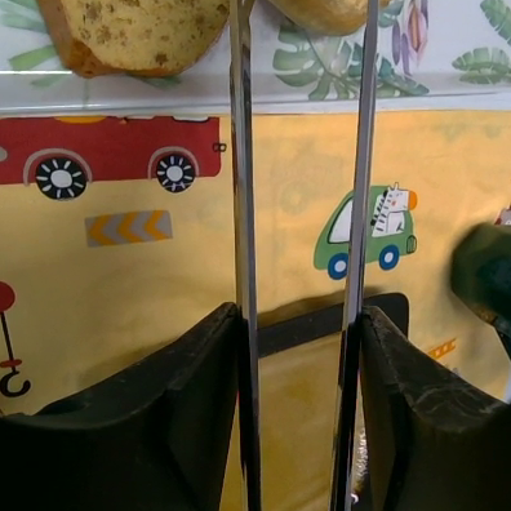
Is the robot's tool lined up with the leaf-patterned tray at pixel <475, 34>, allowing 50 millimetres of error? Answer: Nope
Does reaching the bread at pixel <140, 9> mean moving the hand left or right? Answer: Left
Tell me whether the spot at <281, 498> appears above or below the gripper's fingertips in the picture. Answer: Below
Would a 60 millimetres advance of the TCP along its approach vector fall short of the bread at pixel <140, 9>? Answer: Yep
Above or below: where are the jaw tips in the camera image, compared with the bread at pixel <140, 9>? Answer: Below
